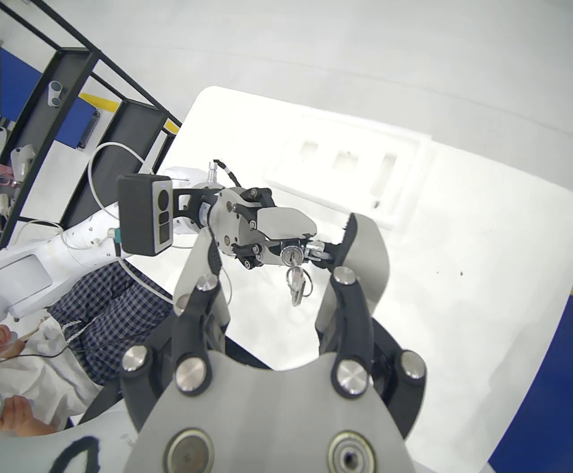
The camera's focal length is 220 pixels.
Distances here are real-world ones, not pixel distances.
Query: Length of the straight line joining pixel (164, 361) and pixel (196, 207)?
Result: ~22.4 centimeters
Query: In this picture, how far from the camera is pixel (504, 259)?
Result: ~38.2 centimeters
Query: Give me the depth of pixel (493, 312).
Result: ~37.4 centimeters
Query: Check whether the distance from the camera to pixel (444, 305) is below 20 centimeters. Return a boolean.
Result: false
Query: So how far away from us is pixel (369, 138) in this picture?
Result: ~46.1 centimeters
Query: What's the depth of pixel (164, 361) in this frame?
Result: ~7.0 centimeters
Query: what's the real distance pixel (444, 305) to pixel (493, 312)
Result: ~8.9 centimeters
